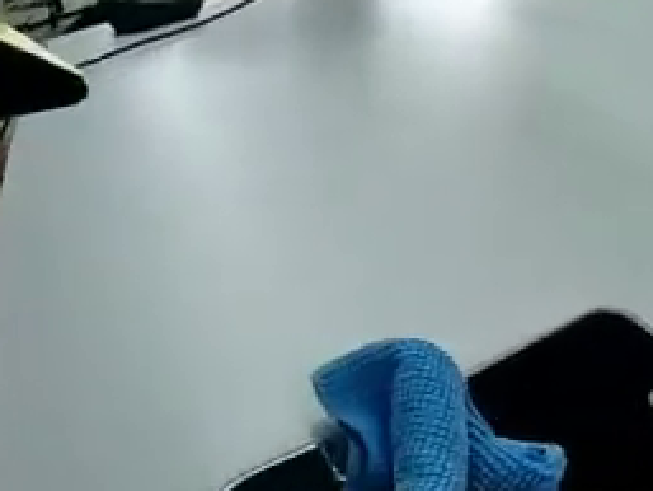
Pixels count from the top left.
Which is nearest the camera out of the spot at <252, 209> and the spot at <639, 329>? spot at <639, 329>
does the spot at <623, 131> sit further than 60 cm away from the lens No
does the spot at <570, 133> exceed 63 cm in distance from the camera No
